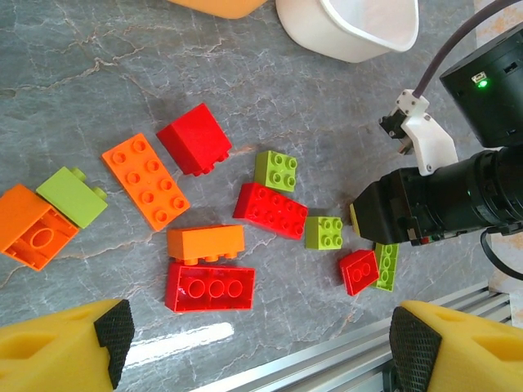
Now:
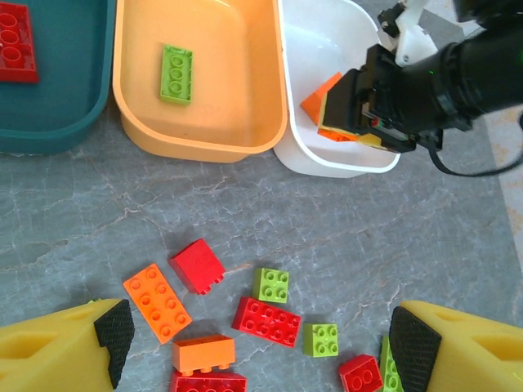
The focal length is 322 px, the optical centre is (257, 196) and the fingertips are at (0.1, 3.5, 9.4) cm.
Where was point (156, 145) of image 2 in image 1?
out of view
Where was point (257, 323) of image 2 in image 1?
[264, 212]
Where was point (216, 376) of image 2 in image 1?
[223, 266]
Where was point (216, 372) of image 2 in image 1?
[222, 263]
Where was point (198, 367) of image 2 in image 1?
[204, 254]
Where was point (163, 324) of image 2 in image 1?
[157, 208]
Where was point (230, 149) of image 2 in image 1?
out of view
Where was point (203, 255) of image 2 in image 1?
[207, 126]
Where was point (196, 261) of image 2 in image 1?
[199, 133]
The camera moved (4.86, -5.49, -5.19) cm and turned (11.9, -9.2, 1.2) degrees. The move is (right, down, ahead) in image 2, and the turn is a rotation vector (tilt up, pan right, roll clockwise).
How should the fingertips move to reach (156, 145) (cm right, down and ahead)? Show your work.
In image 1: out of view, so can't triangulate
Depth ≈ 28.4 cm
Right of the camera = (x - centre x) × depth / focal length = (156 - 257) × 28.4 / 322 = -8.9 cm
Down from the camera = (y - centre y) × depth / focal length = (145 - 196) × 28.4 / 322 = -4.5 cm
From the fingertips = (right, down, depth) - fingertips = (-8.9, -4.5, 28.4) - (0.1, 3.5, 9.4) = (-9.0, -8.0, 19.0) cm
Between the fingers? no
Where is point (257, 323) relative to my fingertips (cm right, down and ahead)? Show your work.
In image 1: (264, 212)
Lens distortion: small
Without the rotation = (264, 212) rotated by (-11.9, 9.2, -1.2) degrees = (319, 281)
Shift in x = 319 - 257 = 62 px
Pixels from centre = 319 - 257 = 62 px
Depth = (focal length × move right - pixels from centre × move ahead) / shift = (322 × 4.86 - 62 × (-5.19)) / 62 = (1564.92 - (-321.78)) / 62 = 1886.7 / 62 = 30.4 cm
Right of the camera = (x - centre x) × depth / focal length = (257 - 257) × 30.4 / 322 = 0.0 cm
Down from the camera = (y - centre y) × depth / focal length = (323 - 196) × 30.4 / 322 = 12.0 cm
From the fingertips = (right, down, depth) - fingertips = (0.0, 12.0, 30.4) - (0.1, 3.5, 9.4) = (-0.1, 8.5, 21.0) cm
Between the fingers? no
